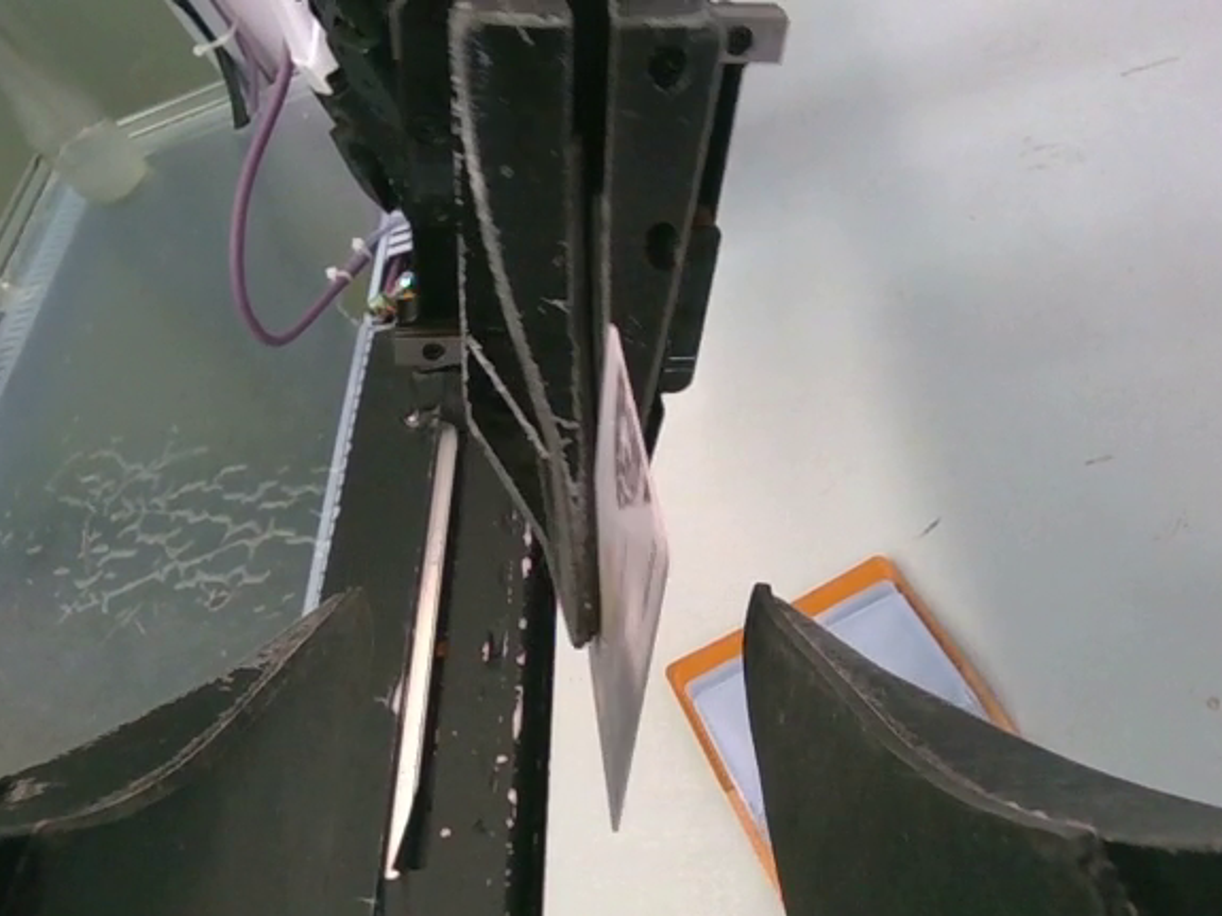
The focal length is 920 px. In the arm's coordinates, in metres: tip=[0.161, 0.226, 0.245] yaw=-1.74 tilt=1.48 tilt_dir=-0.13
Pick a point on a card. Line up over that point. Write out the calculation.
Card: pixel (628, 557)
Where the gripper would land: (780, 889)
Error right in the picture ≈ 0.007 m (as if seen from straight overhead; perspective puts the point's pixel left of the landing spot)
Error up in the picture ≈ 0.019 m
Picture right, in the arm's axes = (cos(yaw), sin(yaw)) = (cos(-1.74), sin(-1.74)) = (-0.168, -0.986)
Picture up, in the arm's axes = (-sin(yaw), cos(yaw)) = (0.986, -0.168)
Move = error right · picture right + error up · picture up = 0.007 · (-0.168, -0.986) + 0.019 · (0.986, -0.168) = (0.018, -0.010) m
Target = tip + move = (0.161, 0.226) + (0.018, -0.010) = (0.179, 0.216) m
Distance to move = √(0.018² + (-0.010)²) = 0.021 m
Lined up before moving (within 0.02 m)? 0.021 ≥ 0.02, so no
